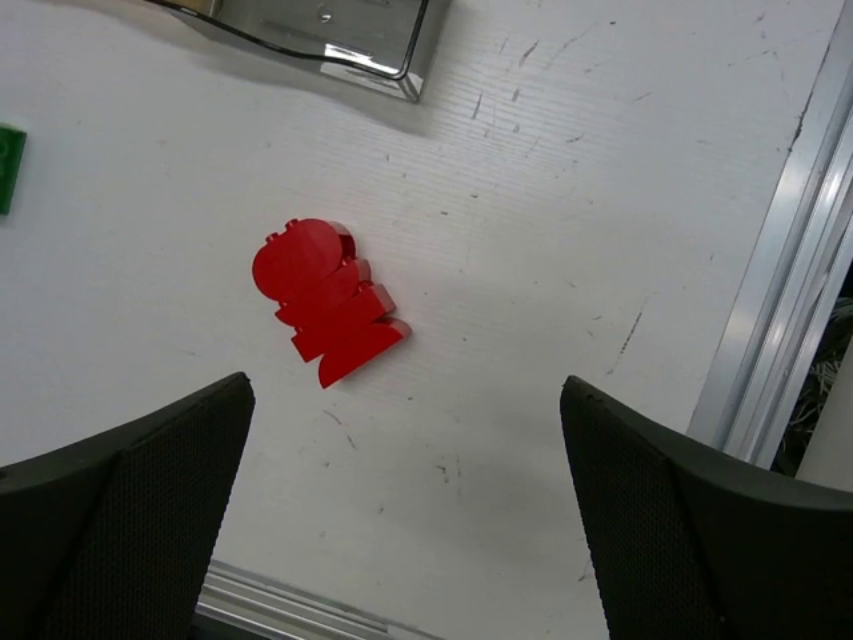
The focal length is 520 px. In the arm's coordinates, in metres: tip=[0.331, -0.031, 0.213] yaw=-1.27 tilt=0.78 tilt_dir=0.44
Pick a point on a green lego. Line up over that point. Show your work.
Green lego: pixel (9, 174)
Where the gripper would land: (459, 316)
Error right in the image ≈ -0.328 m
Error up in the image ≈ 0.098 m
Image right, in the arm's axes = (cos(yaw), sin(yaw)) = (cos(-1.27), sin(-1.27)) = (0.296, -0.955)
Image up, in the arm's axes = (-sin(yaw), cos(yaw)) = (0.955, 0.296)
Move = error right · image right + error up · image up = -0.328 · (0.296, -0.955) + 0.098 · (0.955, 0.296) = (-0.003, 0.342) m
Target = tip + move = (0.331, -0.031) + (-0.003, 0.342) = (0.328, 0.311) m
Distance to move = √((-0.003)² + 0.342²) = 0.342 m
Already lined up (within 0.02 m)? 0.342 ≥ 0.02, so no
